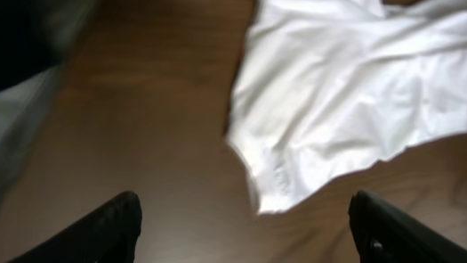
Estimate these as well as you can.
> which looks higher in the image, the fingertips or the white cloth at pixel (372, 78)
the white cloth at pixel (372, 78)
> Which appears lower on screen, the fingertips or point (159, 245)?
point (159, 245)
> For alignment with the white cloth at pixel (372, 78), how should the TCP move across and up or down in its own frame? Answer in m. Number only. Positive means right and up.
0.165, -0.066
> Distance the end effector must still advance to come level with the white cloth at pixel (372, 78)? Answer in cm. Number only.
28.3
